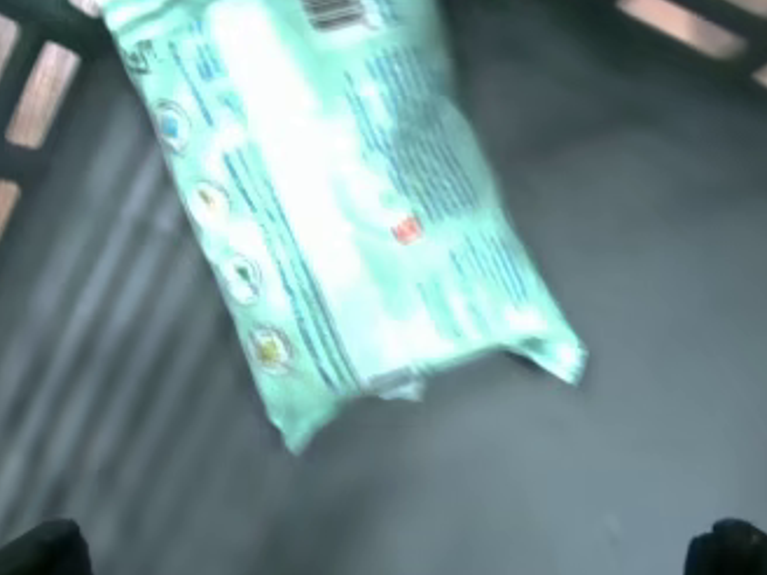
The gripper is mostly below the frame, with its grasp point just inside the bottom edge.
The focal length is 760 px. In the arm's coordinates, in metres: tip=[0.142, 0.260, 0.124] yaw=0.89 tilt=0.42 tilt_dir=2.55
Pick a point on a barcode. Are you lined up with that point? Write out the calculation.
Barcode: pixel (333, 3)
Going straight down, the gripper lands at: (409, 405)
Offset right in the picture ≈ -0.017 m
Offset up in the picture ≈ 0.093 m
Picture right, in the arm's axes = (cos(yaw), sin(yaw)) = (cos(0.89), sin(0.89)) = (0.629, 0.777)
Picture up, in the arm's axes = (-sin(yaw), cos(yaw)) = (-0.777, 0.629)
Move = offset right · picture right + offset up · picture up = -0.017 · (0.629, 0.777) + 0.093 · (-0.777, 0.629) = (-0.083, 0.045) m
New position = tip + move = (0.142, 0.260) + (-0.083, 0.045) = (0.059, 0.305) m
Distance to move = √((-0.083)² + 0.045²) = 0.094 m
Lined up (within 0.02 m)? 0.094 ≥ 0.02, so no
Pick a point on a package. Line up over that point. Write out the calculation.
Package: pixel (286, 57)
Going straight down, the gripper lands at: (409, 405)
Offset right in the picture ≈ -0.027 m
Offset up in the picture ≈ 0.081 m
Picture right, in the arm's axes = (cos(yaw), sin(yaw)) = (cos(0.89), sin(0.89)) = (0.629, 0.777)
Picture up, in the arm's axes = (-sin(yaw), cos(yaw)) = (-0.777, 0.629)
Move = offset right · picture right + offset up · picture up = -0.027 · (0.629, 0.777) + 0.081 · (-0.777, 0.629) = (-0.080, 0.030) m
New position = tip + move = (0.142, 0.260) + (-0.080, 0.030) = (0.062, 0.290) m
Distance to move = √((-0.080)² + 0.030²) = 0.085 m
Lined up before the move (within 0.02 m)? 0.085 ≥ 0.02, so no
